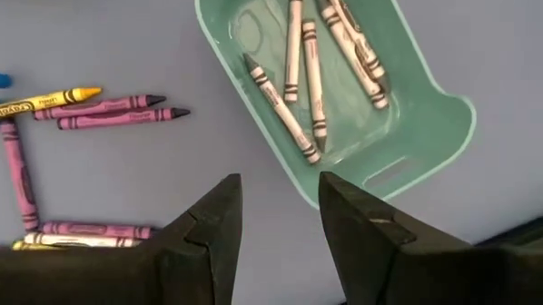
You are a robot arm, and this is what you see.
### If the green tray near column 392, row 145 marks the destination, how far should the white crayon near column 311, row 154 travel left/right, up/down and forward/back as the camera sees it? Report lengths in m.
Right 0.054 meters; up 0.007 meters; back 0.008 meters.

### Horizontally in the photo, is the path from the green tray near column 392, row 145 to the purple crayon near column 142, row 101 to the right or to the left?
Left.

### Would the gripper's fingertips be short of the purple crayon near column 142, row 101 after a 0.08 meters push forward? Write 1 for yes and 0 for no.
1

